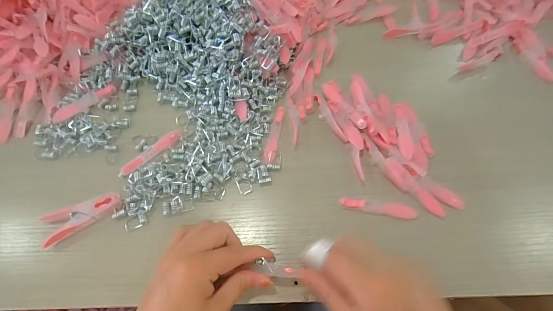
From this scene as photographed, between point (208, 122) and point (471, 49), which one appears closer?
point (208, 122)

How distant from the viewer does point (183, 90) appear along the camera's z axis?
0.380 metres

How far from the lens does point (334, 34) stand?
17.02 inches

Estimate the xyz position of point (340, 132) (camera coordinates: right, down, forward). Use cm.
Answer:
(7.5, -2.7, 34.3)

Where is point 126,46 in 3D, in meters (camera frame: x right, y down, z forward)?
(-0.200, -0.146, 0.390)

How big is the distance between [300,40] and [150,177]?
262mm

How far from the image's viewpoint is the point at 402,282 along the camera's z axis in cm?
20.8

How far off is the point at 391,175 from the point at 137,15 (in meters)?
0.376

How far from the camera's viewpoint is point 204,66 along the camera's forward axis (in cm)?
37.0

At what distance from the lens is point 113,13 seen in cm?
42.4

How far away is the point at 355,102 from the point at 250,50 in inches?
5.88

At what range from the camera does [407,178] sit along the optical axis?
0.308 meters

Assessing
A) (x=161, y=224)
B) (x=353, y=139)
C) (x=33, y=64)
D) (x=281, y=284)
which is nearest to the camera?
(x=281, y=284)

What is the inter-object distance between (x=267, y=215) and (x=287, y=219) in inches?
0.86

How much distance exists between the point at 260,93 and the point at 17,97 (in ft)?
1.008

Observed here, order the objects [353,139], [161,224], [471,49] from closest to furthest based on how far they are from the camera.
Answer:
1. [161,224]
2. [353,139]
3. [471,49]

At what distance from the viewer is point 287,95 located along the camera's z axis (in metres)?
0.374

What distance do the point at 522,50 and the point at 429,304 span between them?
40.1cm

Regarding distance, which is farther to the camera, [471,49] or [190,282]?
[471,49]

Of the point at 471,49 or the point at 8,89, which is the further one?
the point at 471,49

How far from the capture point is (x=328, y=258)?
22.0 cm

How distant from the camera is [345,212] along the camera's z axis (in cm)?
30.3

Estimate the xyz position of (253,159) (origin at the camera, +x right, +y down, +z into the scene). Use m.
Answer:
(-0.026, 0.005, 0.332)
